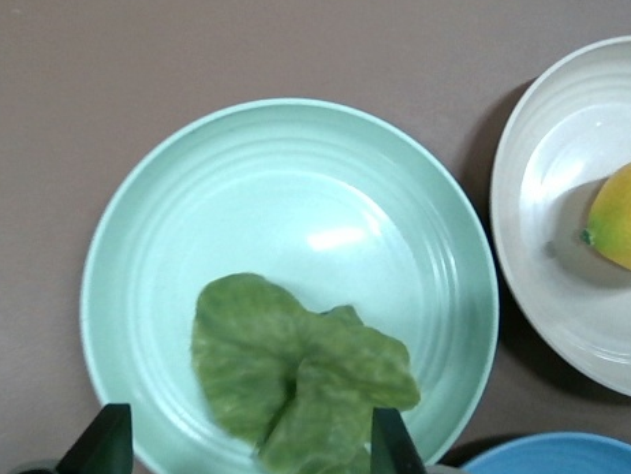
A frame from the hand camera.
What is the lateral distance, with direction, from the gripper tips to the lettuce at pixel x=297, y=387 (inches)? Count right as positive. 0.6
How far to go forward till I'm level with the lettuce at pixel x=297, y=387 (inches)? 3.3
